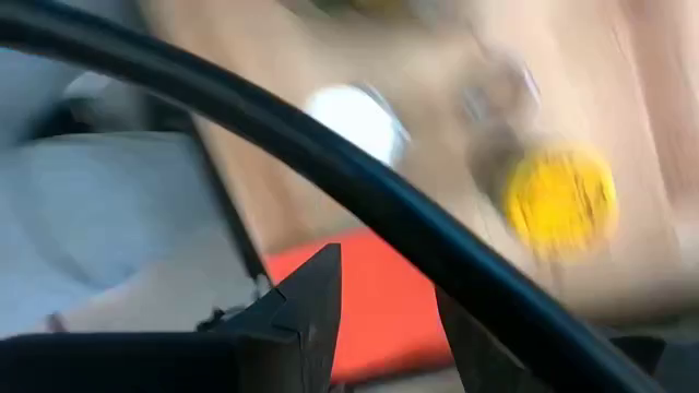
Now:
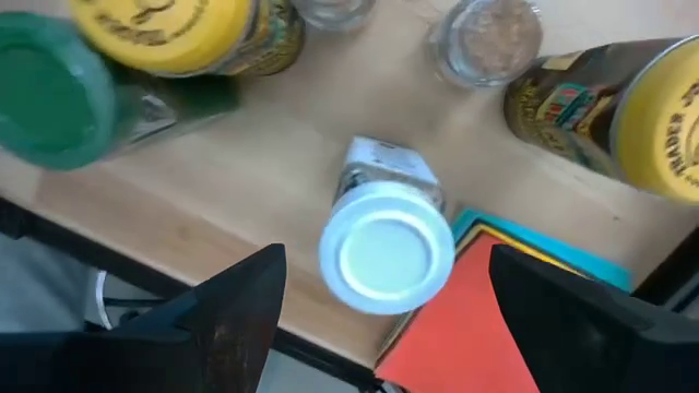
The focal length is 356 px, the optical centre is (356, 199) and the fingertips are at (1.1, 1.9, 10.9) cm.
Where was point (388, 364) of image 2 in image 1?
[281, 257]
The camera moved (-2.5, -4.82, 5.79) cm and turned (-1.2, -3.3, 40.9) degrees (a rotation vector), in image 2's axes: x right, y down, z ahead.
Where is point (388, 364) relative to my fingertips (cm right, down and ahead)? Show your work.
Match in image 1: (281, 257)
Lens distortion: small
Without the rotation = (281, 257) rotated by (1.2, 3.3, -40.9) degrees = (354, 277)
Parallax in y = 277 − 364 = -87 px
Pixels from centre = 277 − 199 = 78 px
Depth = (focal length × move down − pixels from centre × move ahead) / parallax = (356 × (-4.82) − 78 × 5.79) / (-87) = (-1715.92 − 451.62) / (-87) = -2167.54 / (-87) = 24.9 cm
Right of the camera = (x − centre x) × depth / focal length = (388 − 356) × 24.9 / 356 = 2.2 cm
Down from the camera = (y − centre y) × depth / focal length = (364 − 199) × 24.9 / 356 = 11.5 cm
Offset = (right, down, depth) − fingertips = (2.2, 11.5, 24.9) − (1.1, 1.9, 10.9) = (1.1, 9.6, 14.0) cm
Between the fingers? no
